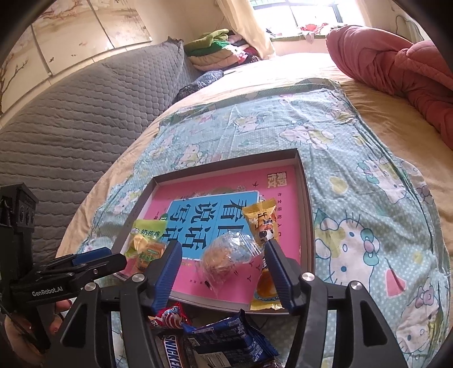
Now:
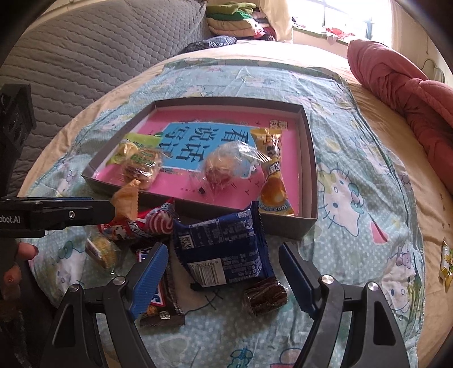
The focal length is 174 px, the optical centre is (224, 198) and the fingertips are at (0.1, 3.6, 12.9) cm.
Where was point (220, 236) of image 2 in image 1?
[218, 338]
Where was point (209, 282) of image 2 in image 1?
[218, 365]
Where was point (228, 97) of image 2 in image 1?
[221, 161]
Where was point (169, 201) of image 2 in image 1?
[177, 305]
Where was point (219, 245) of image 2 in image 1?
[219, 343]
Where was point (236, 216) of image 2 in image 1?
[227, 325]
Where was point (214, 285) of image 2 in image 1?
[222, 367]
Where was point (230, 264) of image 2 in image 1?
[231, 355]
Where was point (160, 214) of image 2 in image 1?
[172, 315]
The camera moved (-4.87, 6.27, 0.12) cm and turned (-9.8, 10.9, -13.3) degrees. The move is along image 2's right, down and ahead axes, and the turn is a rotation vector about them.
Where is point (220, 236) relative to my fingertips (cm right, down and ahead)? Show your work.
Same point in image 1: (218, 338)
Lens distortion: too large to triangulate
Depth by eye: about 12.0 cm
Right of the camera = (x - centre x) * depth / focal length = (220 - 224) * 12.0 / 174 = -0.3 cm
Down from the camera = (y - centre y) * depth / focal length = (236 - 198) * 12.0 / 174 = 2.6 cm
Offset = (right, down, depth) - fingertips = (-0.3, 2.6, 12.0) - (0.1, 3.6, 12.9) = (-0.4, -1.0, -0.9) cm
Would closing now pinch that exact spot? maybe
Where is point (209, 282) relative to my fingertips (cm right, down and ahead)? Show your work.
Same point in image 1: (218, 365)
Lens distortion: too large to triangulate
Depth by eye: about 12.0 cm
Right of the camera: about -1.1 cm
Down from the camera: about 6.3 cm
Offset = (right, down, depth) - fingertips = (-1.1, 6.3, 12.0) - (0.1, 3.6, 12.9) = (-1.2, 2.7, -0.9) cm
Would closing now pinch that exact spot? no
